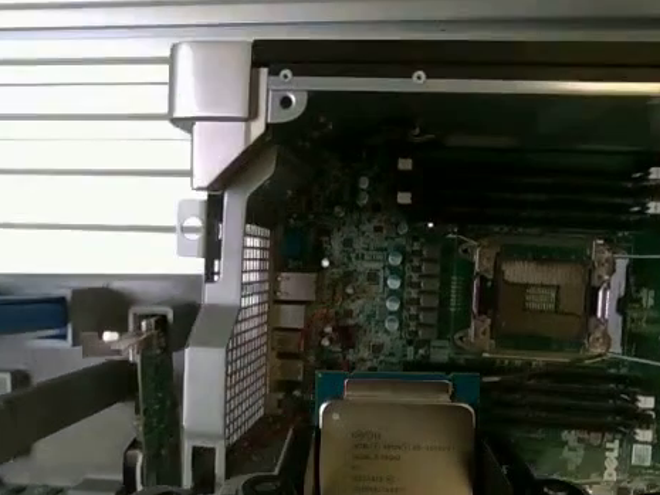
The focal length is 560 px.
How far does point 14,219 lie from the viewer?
0.422m

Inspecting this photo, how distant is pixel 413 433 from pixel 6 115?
1.350 ft

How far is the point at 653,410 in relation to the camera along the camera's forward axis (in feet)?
1.089

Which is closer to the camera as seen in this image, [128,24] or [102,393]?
[102,393]

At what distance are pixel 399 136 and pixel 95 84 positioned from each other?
22.7 cm

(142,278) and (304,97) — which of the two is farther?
(142,278)

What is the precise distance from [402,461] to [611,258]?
10.05 inches

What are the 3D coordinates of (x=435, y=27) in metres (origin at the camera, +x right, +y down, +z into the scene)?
(0.070, -0.145, 0.377)

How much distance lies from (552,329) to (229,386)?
8.32 inches

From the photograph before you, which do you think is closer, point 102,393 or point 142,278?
point 102,393

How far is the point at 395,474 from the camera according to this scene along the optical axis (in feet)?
0.451

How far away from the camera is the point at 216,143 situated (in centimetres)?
22.4

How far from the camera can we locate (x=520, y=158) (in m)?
0.350

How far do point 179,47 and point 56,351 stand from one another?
273mm

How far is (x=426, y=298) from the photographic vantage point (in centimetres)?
35.0

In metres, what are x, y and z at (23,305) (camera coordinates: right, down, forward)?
(-0.181, 0.035, 0.335)

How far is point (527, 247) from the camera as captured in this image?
346 millimetres

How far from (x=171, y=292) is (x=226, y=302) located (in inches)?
7.09

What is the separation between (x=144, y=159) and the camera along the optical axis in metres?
0.406

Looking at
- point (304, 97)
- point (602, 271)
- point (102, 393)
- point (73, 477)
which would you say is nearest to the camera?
point (304, 97)

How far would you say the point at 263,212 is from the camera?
284 mm

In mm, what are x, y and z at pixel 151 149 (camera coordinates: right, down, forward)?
(-126, -69, 405)

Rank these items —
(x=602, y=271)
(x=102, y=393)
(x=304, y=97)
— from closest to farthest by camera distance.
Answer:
1. (x=304, y=97)
2. (x=602, y=271)
3. (x=102, y=393)
